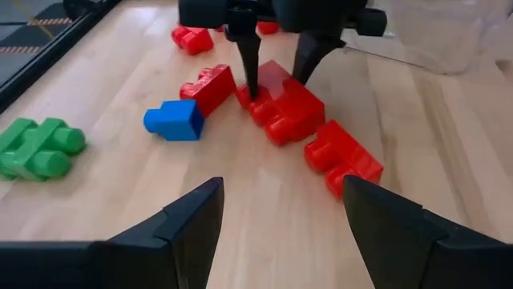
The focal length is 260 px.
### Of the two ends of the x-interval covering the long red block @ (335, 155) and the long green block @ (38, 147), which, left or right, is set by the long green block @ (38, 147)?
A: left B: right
A

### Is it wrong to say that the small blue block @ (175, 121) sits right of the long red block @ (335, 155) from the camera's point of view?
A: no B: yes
B

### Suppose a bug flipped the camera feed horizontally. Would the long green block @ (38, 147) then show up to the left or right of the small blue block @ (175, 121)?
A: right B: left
A

